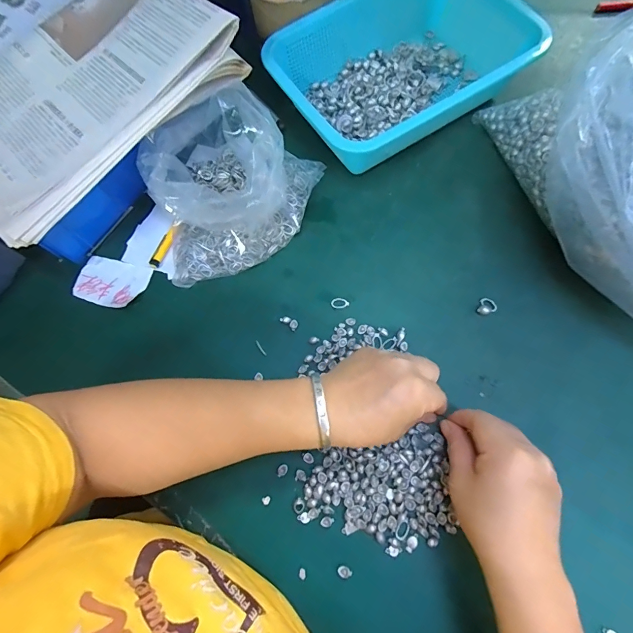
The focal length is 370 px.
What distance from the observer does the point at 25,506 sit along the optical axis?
0.644 ft

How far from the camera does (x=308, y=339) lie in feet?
1.21

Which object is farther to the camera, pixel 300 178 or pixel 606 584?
pixel 300 178

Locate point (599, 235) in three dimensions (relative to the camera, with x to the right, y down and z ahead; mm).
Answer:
(233, -67, 308)

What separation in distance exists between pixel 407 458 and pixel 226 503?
163mm

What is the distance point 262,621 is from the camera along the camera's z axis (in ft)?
0.74

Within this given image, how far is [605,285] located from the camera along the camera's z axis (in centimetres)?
33.5

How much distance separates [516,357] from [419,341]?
0.09m

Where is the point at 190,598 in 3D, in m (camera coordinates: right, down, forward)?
(-0.069, 0.155, 0.205)

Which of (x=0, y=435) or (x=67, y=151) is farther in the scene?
(x=67, y=151)

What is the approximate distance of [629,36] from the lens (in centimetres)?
27.0

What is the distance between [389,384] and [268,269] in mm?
193

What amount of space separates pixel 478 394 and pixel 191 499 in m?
0.28

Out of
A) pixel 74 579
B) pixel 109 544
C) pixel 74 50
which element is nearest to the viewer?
pixel 74 579

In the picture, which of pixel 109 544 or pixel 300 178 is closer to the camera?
pixel 109 544

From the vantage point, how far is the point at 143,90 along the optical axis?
0.34 meters

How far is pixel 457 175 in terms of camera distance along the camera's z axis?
41.7 centimetres

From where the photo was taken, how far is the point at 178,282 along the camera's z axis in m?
0.40

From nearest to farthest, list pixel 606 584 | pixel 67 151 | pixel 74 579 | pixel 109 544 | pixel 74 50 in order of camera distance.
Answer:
pixel 74 579 → pixel 109 544 → pixel 606 584 → pixel 67 151 → pixel 74 50

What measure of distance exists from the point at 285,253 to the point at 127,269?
0.573 feet

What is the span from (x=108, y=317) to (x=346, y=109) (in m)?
0.36

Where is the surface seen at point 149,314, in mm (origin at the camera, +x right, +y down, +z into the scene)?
(-175, -2, 392)

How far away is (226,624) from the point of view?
21.0 centimetres
